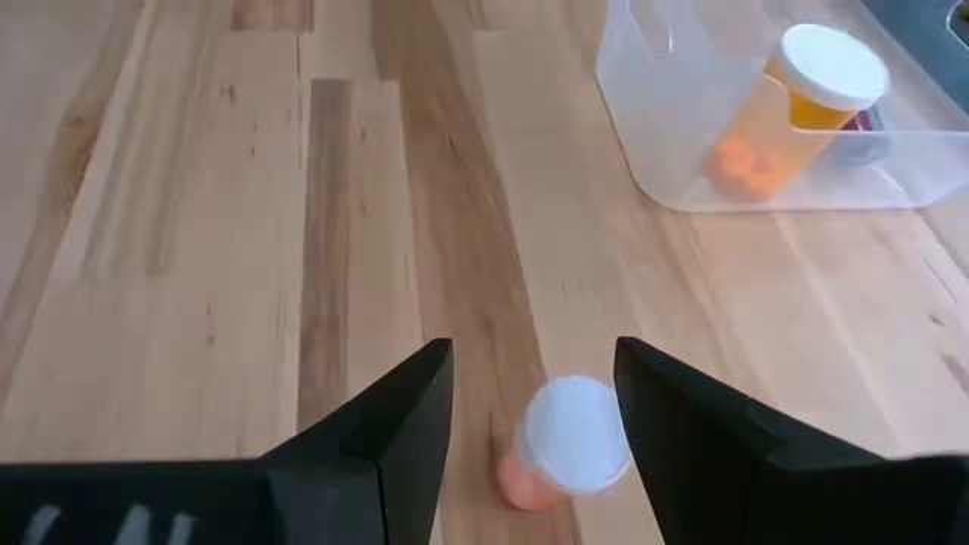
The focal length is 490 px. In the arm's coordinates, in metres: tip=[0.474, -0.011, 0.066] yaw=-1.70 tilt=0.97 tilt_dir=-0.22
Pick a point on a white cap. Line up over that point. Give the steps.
White cap: at (573, 444)
Going straight down, the gripper lands at: (503, 440)
Offset right in the picture ≈ 0.007 m
Offset up in the picture ≈ -0.017 m
Picture right, in the arm's axes = (cos(yaw), sin(yaw)) = (cos(-1.70), sin(-1.70)) = (-0.129, -0.992)
Picture up, in the arm's axes = (-sin(yaw), cos(yaw)) = (0.992, -0.129)
Move = offset right · picture right + offset up · picture up = 0.007 · (-0.129, -0.992) + (-0.017) · (0.992, -0.129) = (-0.018, -0.005) m
Target = tip + move = (0.474, -0.011) + (-0.018, -0.005) = (0.456, -0.016) m
Distance to move = √((-0.018)² + (-0.005)²) = 0.019 m
Lined up to begin with (within 0.02 m)? 0.019 < 0.02, so yes
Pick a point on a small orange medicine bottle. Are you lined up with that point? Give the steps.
Small orange medicine bottle: at (825, 82)
Going straight down, the gripper lands at: (503, 440)
Offset right in the picture ≈ 0.117 m
Offset up in the picture ≈ 0.119 m
Picture right, in the arm's axes = (cos(yaw), sin(yaw)) = (cos(-1.70), sin(-1.70)) = (-0.129, -0.992)
Picture up, in the arm's axes = (-sin(yaw), cos(yaw)) = (0.992, -0.129)
Move = offset right · picture right + offset up · picture up = 0.117 · (-0.129, -0.992) + 0.119 · (0.992, -0.129) = (0.103, -0.131) m
Target = tip + move = (0.474, -0.011) + (0.103, -0.131) = (0.577, -0.142) m
Distance to move = √(0.103² + (-0.131)²) = 0.167 m
Lined up (within 0.02 m)? 0.167 ≥ 0.02, so no
